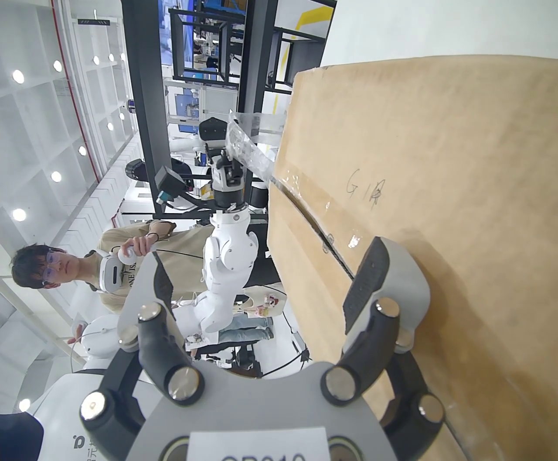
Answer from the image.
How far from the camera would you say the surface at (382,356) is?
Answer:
The surface at (382,356) sits about 6.5 cm away.
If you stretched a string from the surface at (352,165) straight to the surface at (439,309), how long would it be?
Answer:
Looks like 9.3 cm.
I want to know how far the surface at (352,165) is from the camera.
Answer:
Around 13.8 cm.
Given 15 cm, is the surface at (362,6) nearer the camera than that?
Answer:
No.
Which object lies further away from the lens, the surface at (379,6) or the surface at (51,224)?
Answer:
The surface at (51,224) is more distant.
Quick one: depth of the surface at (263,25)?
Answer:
About 53.3 cm.
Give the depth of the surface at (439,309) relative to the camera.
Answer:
Estimated at 8.7 cm.
